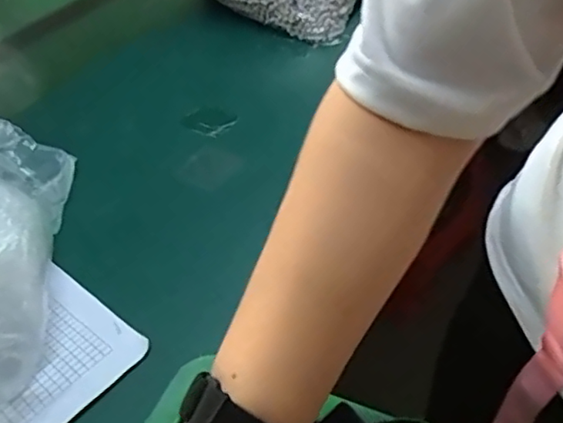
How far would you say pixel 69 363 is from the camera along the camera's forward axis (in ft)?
1.41

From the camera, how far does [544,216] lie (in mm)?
471

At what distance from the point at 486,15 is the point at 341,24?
60.2 cm

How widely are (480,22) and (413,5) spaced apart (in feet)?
0.09

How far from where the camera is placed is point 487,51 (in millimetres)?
252

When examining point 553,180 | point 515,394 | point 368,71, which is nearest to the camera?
point 368,71

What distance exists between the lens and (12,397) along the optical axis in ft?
1.33

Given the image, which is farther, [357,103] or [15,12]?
[15,12]

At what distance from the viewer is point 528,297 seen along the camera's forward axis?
49.8cm

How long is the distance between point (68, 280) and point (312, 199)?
284 mm

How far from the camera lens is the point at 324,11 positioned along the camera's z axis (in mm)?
800

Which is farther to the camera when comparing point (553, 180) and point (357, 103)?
point (553, 180)

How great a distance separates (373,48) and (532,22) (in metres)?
0.06

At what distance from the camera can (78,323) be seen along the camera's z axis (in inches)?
17.97

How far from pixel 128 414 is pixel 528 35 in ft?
1.14

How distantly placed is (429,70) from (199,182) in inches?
16.02

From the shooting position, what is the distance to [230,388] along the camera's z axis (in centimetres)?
26.8

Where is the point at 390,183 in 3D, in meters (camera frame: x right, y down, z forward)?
(0.051, -0.013, 0.289)

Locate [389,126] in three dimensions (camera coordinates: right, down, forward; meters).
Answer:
(0.051, -0.041, 0.291)

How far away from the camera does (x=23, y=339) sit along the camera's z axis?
0.38 meters

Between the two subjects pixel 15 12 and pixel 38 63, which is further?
pixel 15 12

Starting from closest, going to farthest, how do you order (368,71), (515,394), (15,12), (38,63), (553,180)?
(368,71), (553,180), (515,394), (38,63), (15,12)

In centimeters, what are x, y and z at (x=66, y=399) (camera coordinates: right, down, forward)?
(-15.3, 13.4, 40.5)
